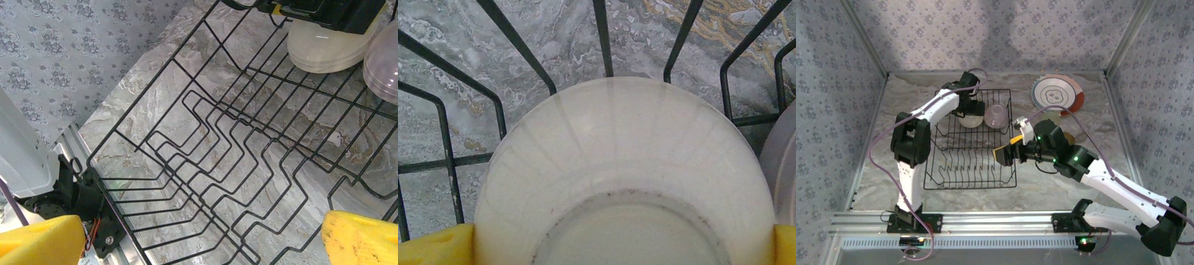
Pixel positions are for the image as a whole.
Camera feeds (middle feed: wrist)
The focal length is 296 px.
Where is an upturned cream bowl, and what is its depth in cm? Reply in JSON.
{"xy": [624, 179], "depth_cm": 6.5}
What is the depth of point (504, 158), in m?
0.075
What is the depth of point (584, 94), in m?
0.077
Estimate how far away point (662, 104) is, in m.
0.075
